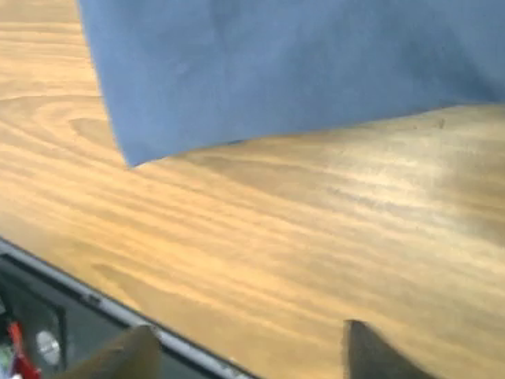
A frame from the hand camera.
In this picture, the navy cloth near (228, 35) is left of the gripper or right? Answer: left
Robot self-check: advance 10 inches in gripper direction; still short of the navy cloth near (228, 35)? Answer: No
